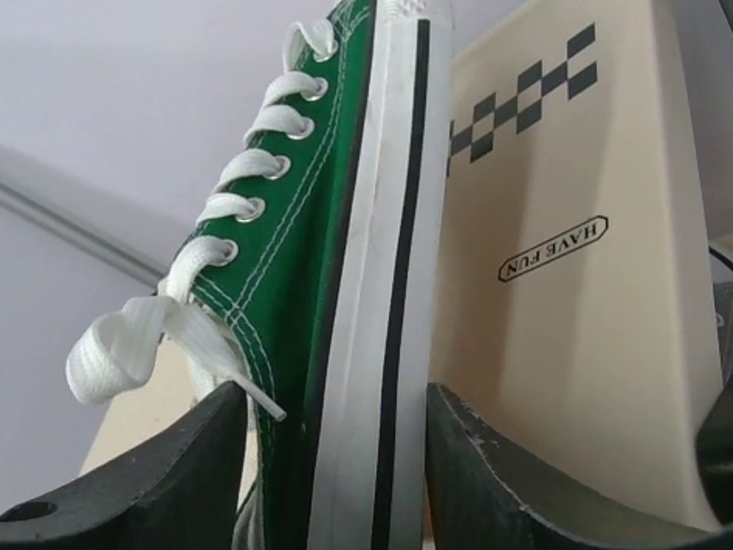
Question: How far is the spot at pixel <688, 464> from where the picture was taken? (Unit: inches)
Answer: I'd estimate 5.1in.

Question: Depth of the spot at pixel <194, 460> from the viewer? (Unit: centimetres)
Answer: Depth: 9.1cm.

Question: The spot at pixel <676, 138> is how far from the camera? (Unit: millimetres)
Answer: Estimated at 188mm.

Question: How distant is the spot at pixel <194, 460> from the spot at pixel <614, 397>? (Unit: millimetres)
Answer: I'd say 105mm.

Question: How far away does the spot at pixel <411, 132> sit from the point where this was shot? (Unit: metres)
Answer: Around 0.152m.

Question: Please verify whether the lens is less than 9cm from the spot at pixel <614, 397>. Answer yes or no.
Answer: No

